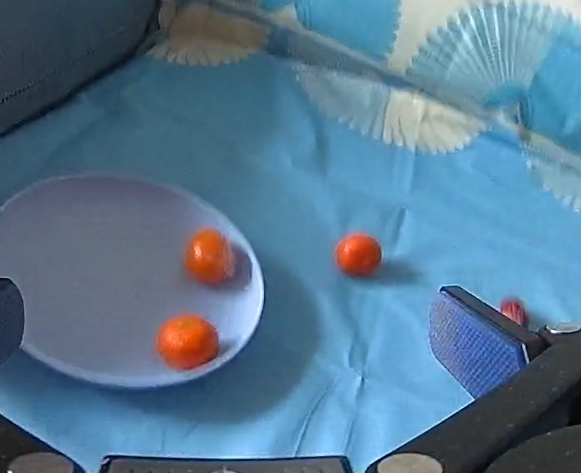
The camera is separated from pixel [497, 252] by 594 mm.
In camera coordinates, pixel [416, 243] has a depth of 574 mm.
The distance of pixel [225, 350] from pixel [497, 252] is about 320 mm.
Of pixel [493, 381] and pixel [379, 126], the one with the larger depth is pixel [379, 126].
distance from pixel [493, 381] to pixel [379, 126] is roughly 627 mm
Of pixel [302, 278] and pixel [225, 350], the one in front from the camera's view is pixel [225, 350].
From the lens, pixel [48, 116] is about 565 mm away.
